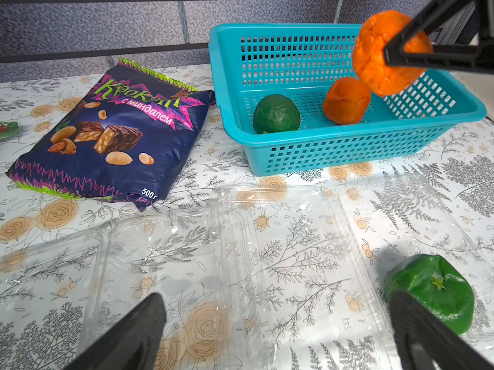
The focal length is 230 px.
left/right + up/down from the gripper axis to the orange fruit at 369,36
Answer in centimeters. right 8.0 centimeters and up 9.4 centimeters
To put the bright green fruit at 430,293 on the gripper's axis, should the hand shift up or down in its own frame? down
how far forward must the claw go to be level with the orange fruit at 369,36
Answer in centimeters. 15.9 centimeters
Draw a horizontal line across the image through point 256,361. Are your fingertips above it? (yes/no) yes
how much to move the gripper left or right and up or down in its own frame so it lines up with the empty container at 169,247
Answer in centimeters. left 12.0 centimeters and down 10.5 centimeters
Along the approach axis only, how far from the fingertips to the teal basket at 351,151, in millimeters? 236 millimeters
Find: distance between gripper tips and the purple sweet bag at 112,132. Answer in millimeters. 282 millimeters
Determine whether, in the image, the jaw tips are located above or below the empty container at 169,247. below
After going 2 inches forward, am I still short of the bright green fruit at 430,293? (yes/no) yes
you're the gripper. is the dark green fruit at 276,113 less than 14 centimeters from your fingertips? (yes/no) no
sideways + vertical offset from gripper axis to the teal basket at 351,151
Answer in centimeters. right 10.7 centimeters and down 3.6 centimeters
